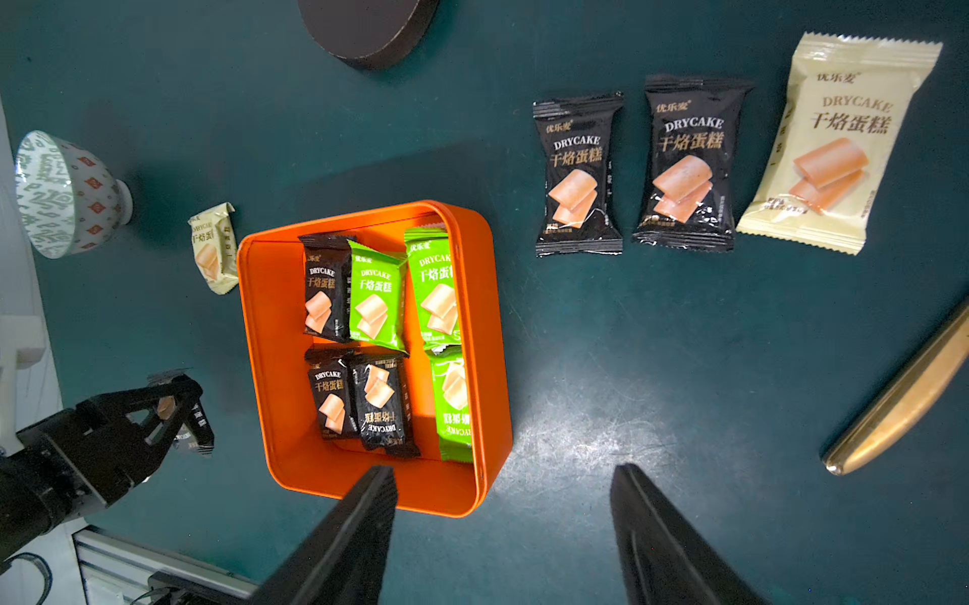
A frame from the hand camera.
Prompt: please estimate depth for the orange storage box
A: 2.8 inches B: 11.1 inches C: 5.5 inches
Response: B

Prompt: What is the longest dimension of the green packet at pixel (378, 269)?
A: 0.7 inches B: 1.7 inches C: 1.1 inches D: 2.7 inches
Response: D

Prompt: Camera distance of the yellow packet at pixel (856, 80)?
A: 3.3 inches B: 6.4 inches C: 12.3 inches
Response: B

